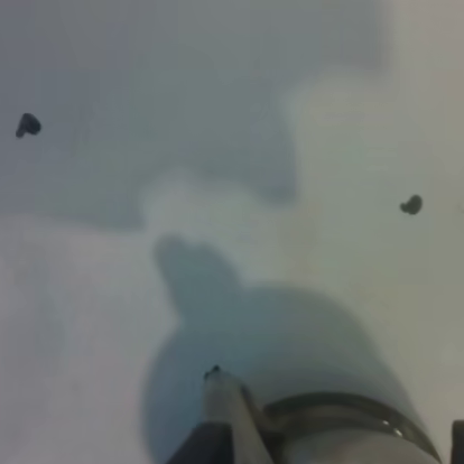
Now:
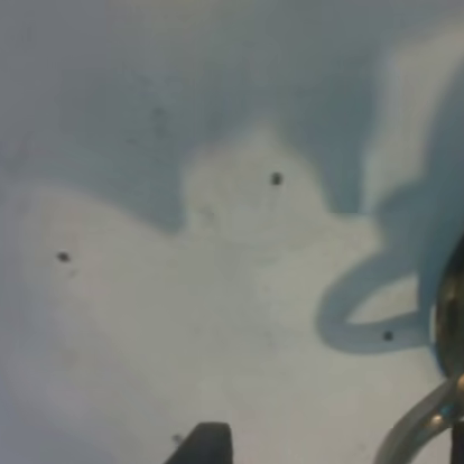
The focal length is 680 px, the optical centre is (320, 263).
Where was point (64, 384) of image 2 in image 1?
out of view
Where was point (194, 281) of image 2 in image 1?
out of view
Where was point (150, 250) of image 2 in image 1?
out of view
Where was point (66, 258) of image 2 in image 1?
out of view
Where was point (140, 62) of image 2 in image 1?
out of view
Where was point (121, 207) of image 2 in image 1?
out of view
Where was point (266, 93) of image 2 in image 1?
out of view
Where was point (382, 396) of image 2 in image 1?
out of view
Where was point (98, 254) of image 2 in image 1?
out of view
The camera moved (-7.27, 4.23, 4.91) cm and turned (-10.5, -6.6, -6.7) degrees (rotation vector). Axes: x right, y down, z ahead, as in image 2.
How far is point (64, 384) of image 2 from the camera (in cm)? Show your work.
Match in image 1: out of view, so can't triangulate
Estimated depth ≈ 19.6 cm
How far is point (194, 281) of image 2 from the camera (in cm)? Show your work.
Match in image 1: out of view, so can't triangulate
Estimated depth ≈ 18.5 cm
